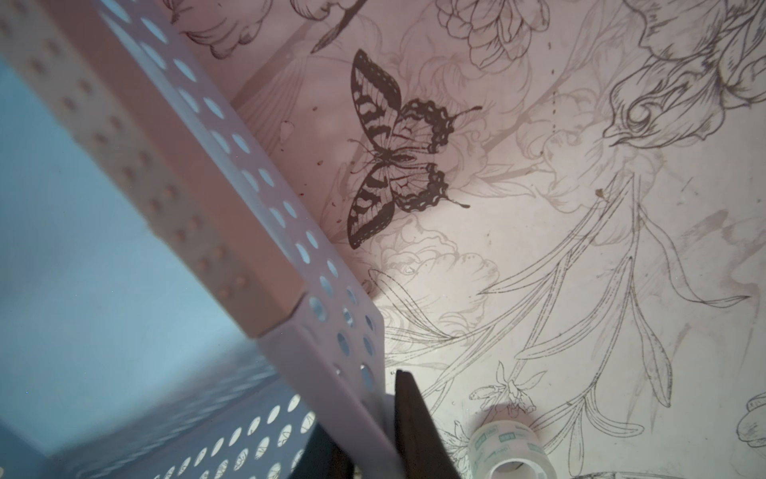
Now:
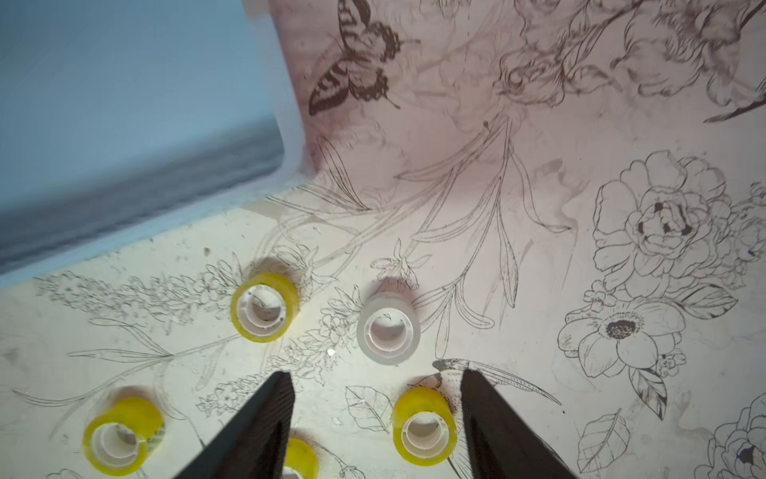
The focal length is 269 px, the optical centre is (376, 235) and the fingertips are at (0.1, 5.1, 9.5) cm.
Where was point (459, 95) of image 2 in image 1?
[553, 164]
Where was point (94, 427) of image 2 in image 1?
out of view
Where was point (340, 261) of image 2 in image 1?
[432, 400]
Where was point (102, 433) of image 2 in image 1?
out of view
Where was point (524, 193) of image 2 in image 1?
[670, 269]
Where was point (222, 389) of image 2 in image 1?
out of view
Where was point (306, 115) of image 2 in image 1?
[348, 251]
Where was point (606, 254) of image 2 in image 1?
out of view
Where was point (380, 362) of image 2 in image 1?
out of view
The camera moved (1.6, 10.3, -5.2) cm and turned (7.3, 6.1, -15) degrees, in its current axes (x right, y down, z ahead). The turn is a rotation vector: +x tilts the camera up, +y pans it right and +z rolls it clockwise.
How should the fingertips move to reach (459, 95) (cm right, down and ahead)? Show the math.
Match in image 1: (553, 164)
Lens distortion: small
Without the rotation = (553, 164) rotated by (-7.3, -6.1, 15) degrees = (520, 243)
Disparity in y = 243 - 95 = 148 px
Pixels from centre = 243 - 235 = 8 px
Depth = (focal length * move down - pixels from centre * move ahead) / disparity = (269 * 10.3 - 8 * (-5.2)) / 148 = (2770.7 - (-41.6)) / 148 = 2812.3 / 148 = 19.0 cm
Right of the camera ~ 5.9 cm
Down from the camera ~ -9.3 cm
From the fingertips = (right, down, depth) - fingertips = (5.9, -9.3, 19.0) - (0.1, 5.1, 9.5) = (5.8, -14.4, 9.5) cm
Between the fingers? no
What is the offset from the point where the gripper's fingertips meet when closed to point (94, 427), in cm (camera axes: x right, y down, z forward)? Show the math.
Match in image 1: out of view, so can't triangulate
Depth by eye ~ 20.3 cm
Right of the camera ~ -21.4 cm
Down from the camera ~ 13.5 cm
From the fingertips = (right, down, depth) - fingertips = (-21.4, 13.5, 20.3) - (0.1, 5.1, 9.5) = (-21.5, 8.4, 10.8) cm
Between the fingers? no
